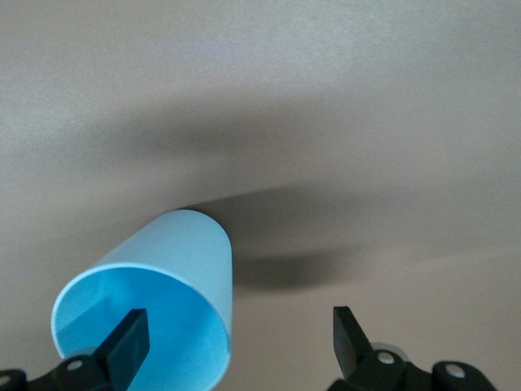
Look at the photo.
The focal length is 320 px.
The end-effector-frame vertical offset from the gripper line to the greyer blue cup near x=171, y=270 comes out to 3.4 centimetres up.
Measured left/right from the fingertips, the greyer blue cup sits 2.6 centimetres to the left.
